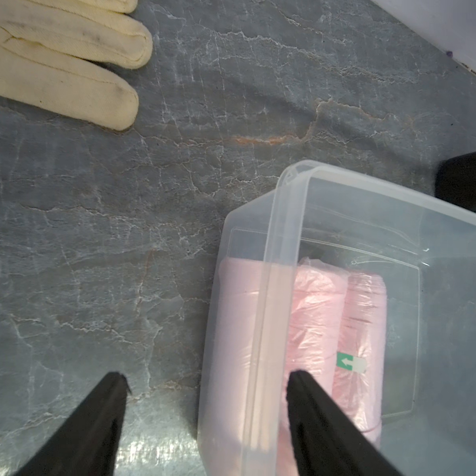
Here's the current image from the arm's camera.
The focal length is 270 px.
fingertip-to-cream glove located at column 25, row 62 displacement (cm; use signs: + is left and up and forward):
(10.3, 10.2, 12.0)
